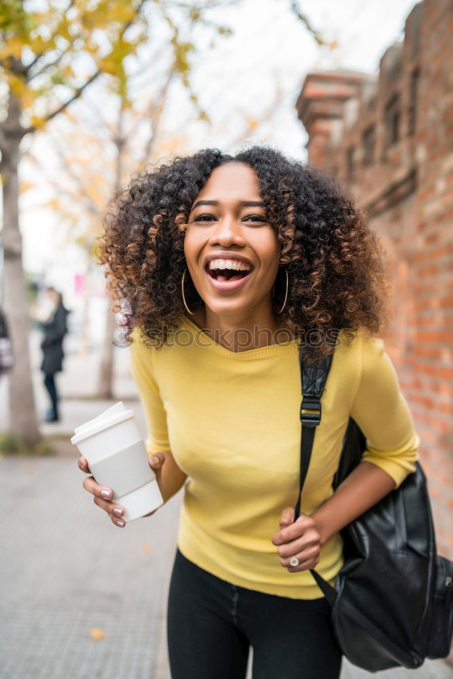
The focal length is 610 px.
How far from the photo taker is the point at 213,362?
1.72m

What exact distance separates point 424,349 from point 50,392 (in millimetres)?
6649

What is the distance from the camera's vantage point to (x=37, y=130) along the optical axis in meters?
6.29

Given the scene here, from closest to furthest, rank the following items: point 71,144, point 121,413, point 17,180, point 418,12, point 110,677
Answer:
point 121,413 → point 110,677 → point 418,12 → point 17,180 → point 71,144

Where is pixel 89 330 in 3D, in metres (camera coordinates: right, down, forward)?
(-7.09, -0.47, 31.39)

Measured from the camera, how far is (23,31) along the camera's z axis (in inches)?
146

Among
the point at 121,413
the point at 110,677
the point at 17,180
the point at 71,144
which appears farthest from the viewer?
the point at 71,144

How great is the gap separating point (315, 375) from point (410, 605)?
2.41 ft

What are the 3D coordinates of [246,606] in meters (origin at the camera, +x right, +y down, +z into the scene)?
(0.06, 0.76, 1.73)

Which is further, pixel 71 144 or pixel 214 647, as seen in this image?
pixel 71 144

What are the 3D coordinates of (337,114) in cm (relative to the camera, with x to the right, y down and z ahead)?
(113, -229, 618)

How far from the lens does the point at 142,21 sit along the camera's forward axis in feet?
17.0

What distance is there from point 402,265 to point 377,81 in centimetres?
172

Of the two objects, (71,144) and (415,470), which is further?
(71,144)

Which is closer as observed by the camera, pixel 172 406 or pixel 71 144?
pixel 172 406

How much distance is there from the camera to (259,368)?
166 centimetres

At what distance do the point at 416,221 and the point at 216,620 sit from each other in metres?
2.66

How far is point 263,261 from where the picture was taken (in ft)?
5.26

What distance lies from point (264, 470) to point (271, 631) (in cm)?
47

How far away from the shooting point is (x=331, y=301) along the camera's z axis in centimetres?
167

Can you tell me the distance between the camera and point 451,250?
9.85 ft

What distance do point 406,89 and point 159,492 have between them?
3381mm

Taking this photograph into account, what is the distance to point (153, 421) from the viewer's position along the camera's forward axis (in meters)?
2.00
